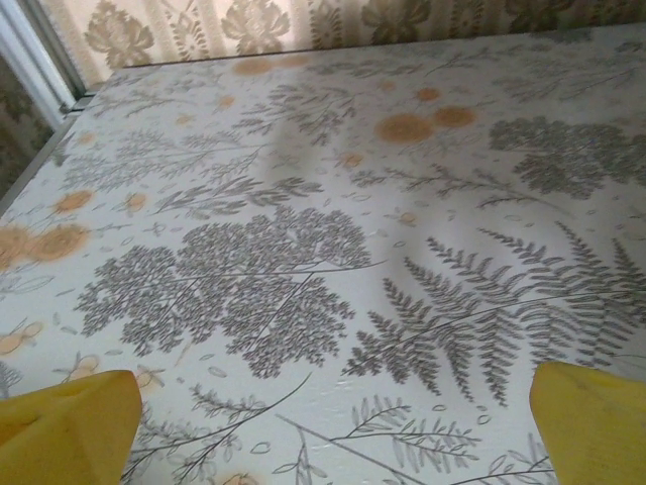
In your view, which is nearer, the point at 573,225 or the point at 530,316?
the point at 530,316

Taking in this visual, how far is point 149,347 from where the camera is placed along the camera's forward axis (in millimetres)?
185

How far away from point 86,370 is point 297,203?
14.1 cm

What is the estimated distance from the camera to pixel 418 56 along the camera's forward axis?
372 mm

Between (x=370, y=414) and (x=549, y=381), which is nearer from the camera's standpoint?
(x=549, y=381)

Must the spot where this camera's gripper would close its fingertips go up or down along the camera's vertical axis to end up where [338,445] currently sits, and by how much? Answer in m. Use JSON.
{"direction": "down", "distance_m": 0.043}

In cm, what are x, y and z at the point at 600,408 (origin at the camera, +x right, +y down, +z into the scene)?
(5.0, 3.0, 7.1)

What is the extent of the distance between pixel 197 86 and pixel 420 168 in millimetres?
233

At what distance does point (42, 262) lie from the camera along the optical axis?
22.8 centimetres

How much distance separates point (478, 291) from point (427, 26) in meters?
0.322

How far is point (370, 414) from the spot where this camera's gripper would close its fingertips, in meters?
0.074

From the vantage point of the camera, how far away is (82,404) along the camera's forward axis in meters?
0.076

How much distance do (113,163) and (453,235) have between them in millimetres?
248

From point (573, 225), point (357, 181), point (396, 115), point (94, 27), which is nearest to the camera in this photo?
point (573, 225)

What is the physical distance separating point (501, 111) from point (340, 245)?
17.9cm

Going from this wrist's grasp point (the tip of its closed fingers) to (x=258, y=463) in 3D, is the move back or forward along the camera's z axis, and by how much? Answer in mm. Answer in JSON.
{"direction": "forward", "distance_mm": 54}

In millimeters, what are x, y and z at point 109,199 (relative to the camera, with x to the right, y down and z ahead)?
(-146, -29, 263)

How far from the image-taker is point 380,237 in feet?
0.723

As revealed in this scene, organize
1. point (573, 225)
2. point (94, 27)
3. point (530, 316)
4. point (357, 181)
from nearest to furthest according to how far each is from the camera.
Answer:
1. point (530, 316)
2. point (573, 225)
3. point (357, 181)
4. point (94, 27)

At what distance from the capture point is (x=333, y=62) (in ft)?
1.240

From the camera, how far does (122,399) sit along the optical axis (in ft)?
0.292

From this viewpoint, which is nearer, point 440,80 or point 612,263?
point 612,263

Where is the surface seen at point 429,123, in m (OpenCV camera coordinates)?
(0.077, -0.089, 0.293)

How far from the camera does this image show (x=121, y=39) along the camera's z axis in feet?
1.322

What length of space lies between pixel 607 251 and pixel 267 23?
0.361m

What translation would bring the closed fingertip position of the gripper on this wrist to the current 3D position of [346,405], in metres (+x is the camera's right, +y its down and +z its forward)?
(0.006, 0.032, 0.066)

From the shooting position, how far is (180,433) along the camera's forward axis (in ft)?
0.517
